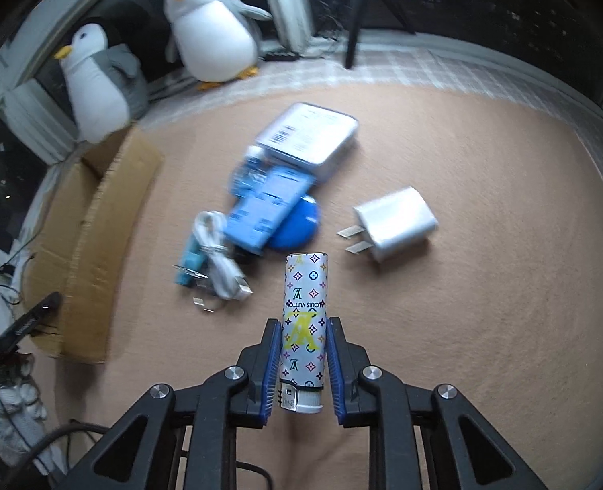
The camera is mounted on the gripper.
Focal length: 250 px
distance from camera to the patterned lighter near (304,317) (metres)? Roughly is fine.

roughly 0.11 meters

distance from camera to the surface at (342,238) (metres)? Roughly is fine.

roughly 0.18 meters

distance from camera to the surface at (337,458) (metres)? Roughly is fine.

roughly 0.12 meters

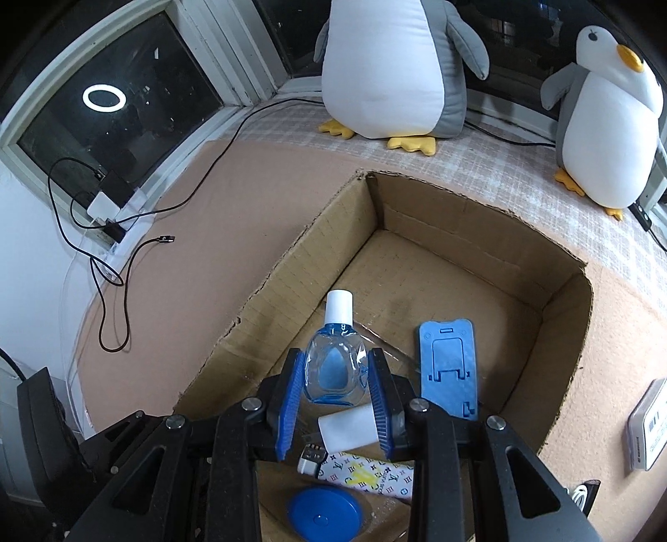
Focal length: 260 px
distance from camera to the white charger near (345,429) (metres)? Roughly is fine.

roughly 0.12 meters

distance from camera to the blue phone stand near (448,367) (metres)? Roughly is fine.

roughly 0.15 meters

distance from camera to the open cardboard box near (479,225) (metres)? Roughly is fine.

roughly 0.14 meters

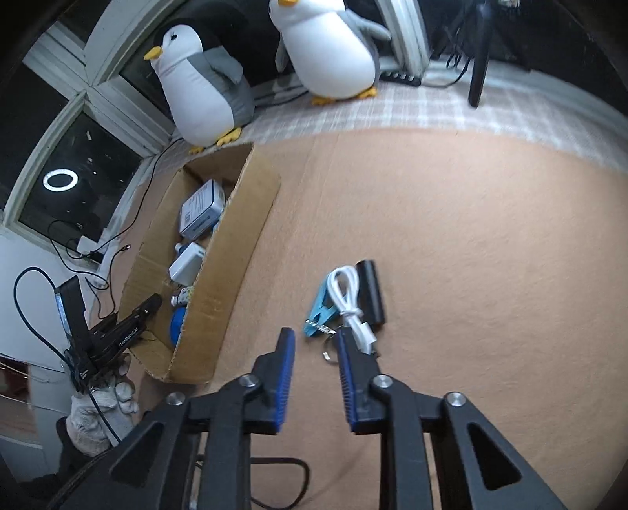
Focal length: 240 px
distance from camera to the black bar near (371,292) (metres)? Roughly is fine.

roughly 0.18 meters

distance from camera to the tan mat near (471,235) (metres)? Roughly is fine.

roughly 0.18 meters

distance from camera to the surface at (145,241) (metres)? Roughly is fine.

roughly 0.28 meters

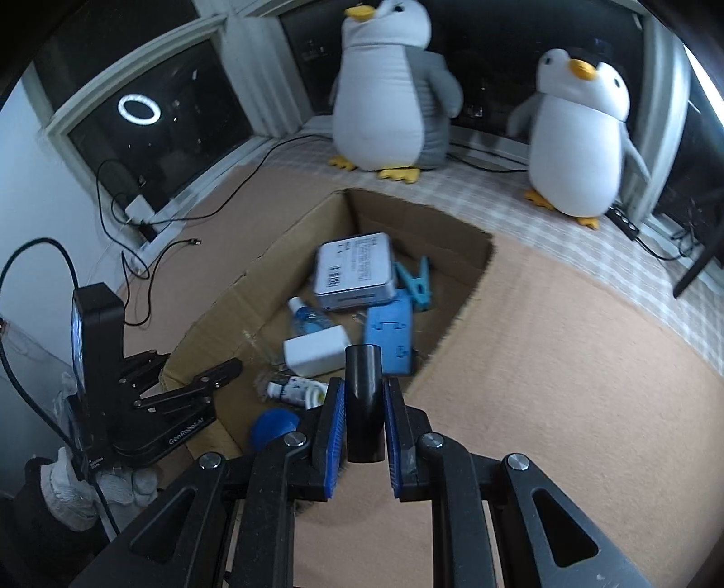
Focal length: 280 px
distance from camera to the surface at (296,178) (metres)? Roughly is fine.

roughly 0.42 meters

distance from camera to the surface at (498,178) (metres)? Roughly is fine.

roughly 0.32 meters

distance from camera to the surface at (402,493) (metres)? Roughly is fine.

roughly 0.06 meters

